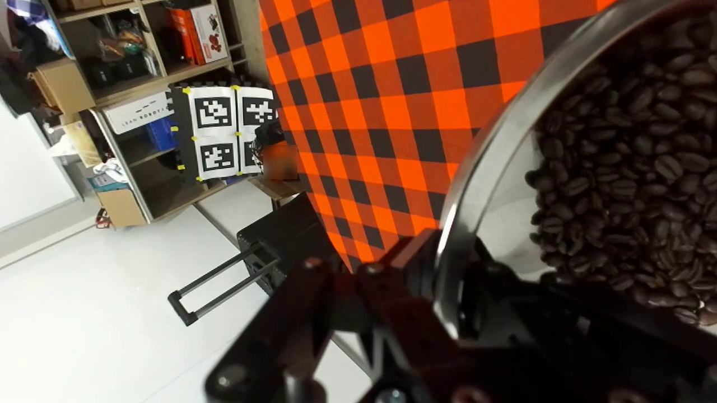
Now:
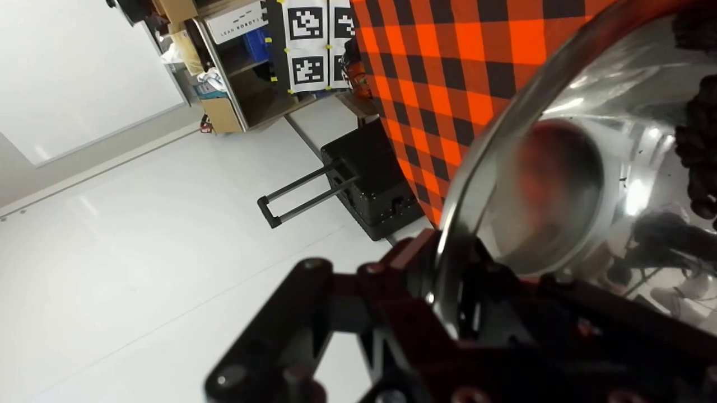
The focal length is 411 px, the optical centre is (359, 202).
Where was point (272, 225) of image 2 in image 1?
[187, 322]
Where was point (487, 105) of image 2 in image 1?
[417, 170]
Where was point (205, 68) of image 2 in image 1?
[103, 159]
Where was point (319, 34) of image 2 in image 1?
[228, 122]
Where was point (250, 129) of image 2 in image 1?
[155, 220]
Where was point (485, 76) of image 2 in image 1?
[414, 143]
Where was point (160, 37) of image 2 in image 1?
[50, 129]
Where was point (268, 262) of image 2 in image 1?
[181, 367]
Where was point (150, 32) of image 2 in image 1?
[38, 124]
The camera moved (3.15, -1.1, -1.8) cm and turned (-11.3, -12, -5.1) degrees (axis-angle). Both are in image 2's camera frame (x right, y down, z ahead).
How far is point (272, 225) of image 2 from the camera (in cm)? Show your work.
In image 1: (187, 322)
Lens distortion: small
Without the rotation = (187, 322) rotated by (11.3, 12, 5.1) degrees = (280, 222)
Disparity in x = 280 − 272 = 8 px, too small to triangulate
Depth ≈ 184.1 cm
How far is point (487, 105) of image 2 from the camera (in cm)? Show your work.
In image 1: (417, 170)
Lens distortion: small
Without the rotation = (417, 170) rotated by (11.3, 12, 5.1) degrees = (520, 92)
Disparity in x = 520 − 487 = 33 px
Pixels from centre = 520 − 359 = 161 px
Depth = (focal length × move right − pixels from centre × move ahead) ÷ disparity = (411 × 3.15 − 161 × (-1.8)) ÷ 33 = (1294.65 − (-289.8)) ÷ 33 = 1584.45 ÷ 33 = 48.0 cm
